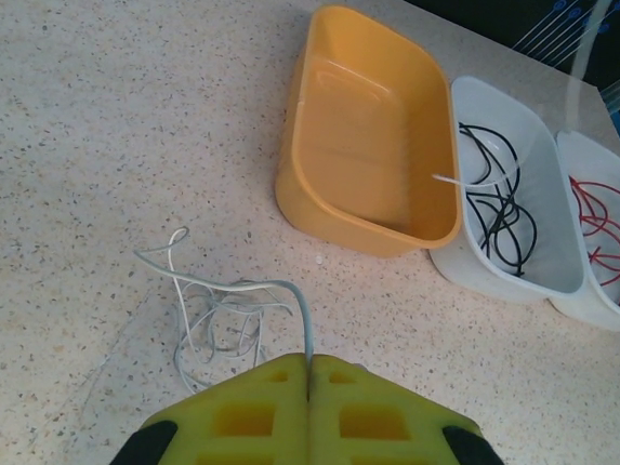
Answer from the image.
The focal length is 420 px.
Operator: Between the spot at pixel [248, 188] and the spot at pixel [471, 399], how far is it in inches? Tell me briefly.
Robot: ~10.6in
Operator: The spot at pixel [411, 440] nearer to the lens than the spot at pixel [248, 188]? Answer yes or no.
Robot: Yes
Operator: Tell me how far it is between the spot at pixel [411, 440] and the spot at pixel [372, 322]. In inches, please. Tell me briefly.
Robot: Roughly 12.0in.
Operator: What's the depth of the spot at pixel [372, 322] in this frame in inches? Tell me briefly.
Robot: The spot at pixel [372, 322] sits about 14.2in away.
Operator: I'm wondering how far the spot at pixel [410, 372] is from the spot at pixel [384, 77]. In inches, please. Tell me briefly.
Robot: Close to 12.4in.
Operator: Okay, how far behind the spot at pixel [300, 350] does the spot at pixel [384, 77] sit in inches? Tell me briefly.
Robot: By about 6.0in.
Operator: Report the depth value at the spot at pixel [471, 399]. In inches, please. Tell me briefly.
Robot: Approximately 14.7in.
